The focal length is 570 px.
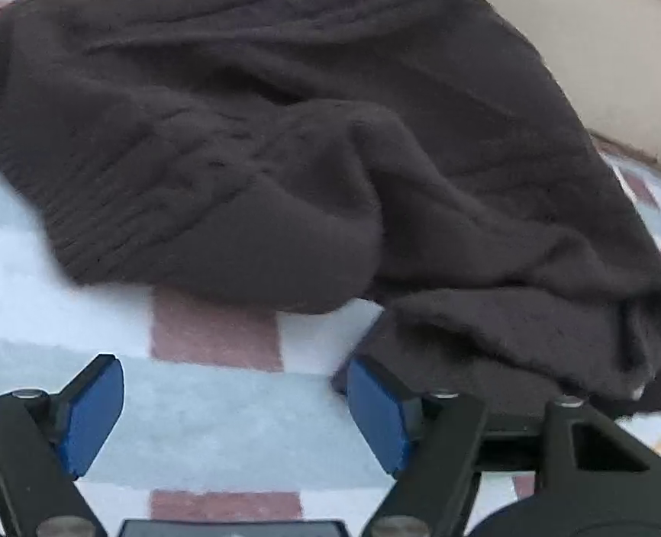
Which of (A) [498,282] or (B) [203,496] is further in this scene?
(A) [498,282]

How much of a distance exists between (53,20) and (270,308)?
0.789 ft

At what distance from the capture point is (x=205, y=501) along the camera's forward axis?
20.9 centimetres

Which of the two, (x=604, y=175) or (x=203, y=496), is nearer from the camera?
(x=203, y=496)

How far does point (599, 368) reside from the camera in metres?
0.36

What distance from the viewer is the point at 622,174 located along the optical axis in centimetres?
66.3

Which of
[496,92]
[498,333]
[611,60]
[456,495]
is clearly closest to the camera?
[456,495]

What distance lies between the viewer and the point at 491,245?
0.36 m

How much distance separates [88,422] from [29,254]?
6.82 inches

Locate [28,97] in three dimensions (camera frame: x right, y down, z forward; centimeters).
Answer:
(-16.5, -9.7, 27.5)

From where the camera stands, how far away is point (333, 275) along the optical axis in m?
0.28

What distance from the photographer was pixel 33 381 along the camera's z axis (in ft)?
0.68

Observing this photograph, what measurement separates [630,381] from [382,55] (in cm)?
30.4

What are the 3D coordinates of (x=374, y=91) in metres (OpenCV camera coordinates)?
(0.037, -0.136, 0.428)

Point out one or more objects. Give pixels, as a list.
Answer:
- dark brown knitted sweater (300, 144)

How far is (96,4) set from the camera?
0.37m

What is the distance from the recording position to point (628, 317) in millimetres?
400

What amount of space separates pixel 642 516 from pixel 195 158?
9.20 inches
